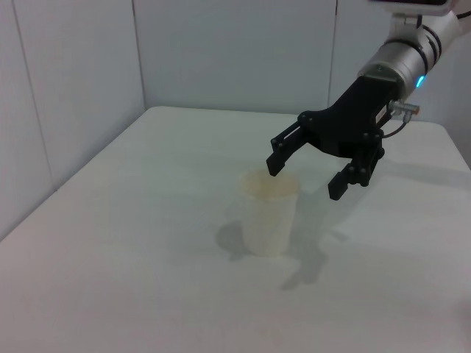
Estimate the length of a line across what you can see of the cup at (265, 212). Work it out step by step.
Actual span: about 5.8 cm
Opposite edges: (243, 212), (295, 212)
Span in the image = 295 - 243 = 52 px
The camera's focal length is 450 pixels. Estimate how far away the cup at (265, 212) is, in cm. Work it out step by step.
Depth = focal length * actual span / span in the image = 450 * 5.8 / 52 = 50.2 cm
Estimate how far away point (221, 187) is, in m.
0.655
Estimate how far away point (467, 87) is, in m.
0.843
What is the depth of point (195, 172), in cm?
69.7
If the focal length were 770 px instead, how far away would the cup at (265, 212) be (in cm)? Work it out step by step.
Depth = focal length * actual span / span in the image = 770 * 5.8 / 52 = 85.9 cm
